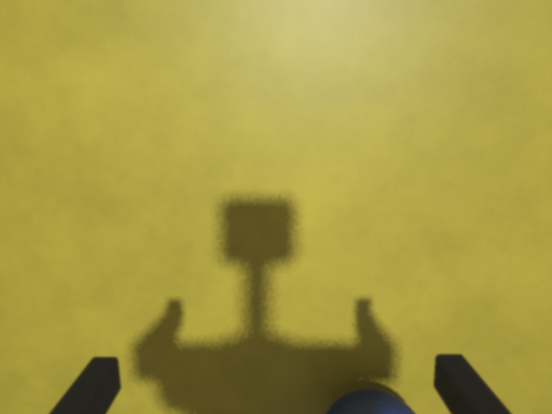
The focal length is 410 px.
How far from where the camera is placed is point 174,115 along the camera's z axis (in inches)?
9.10

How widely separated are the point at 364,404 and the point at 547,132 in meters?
0.180

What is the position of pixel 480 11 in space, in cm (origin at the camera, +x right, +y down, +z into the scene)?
(10.2, -9.8, 21.1)

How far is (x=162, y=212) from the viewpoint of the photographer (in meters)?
0.247

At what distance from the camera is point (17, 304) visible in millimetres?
269

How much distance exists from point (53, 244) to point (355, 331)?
0.653ft

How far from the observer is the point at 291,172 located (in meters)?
0.237

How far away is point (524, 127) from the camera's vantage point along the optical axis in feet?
0.739

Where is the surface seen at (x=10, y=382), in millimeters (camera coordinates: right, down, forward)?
(-189, 125, 286)

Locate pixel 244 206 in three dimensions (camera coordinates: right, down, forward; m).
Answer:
(-0.018, -0.001, 0.244)

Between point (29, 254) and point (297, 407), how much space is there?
0.671 feet

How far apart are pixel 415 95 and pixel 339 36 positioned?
5.1cm

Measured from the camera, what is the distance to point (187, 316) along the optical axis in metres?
0.265

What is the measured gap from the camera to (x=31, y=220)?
252mm

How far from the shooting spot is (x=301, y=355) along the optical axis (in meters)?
0.269

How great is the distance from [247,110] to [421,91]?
0.094 metres

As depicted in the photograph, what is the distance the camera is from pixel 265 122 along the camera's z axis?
23.0 centimetres
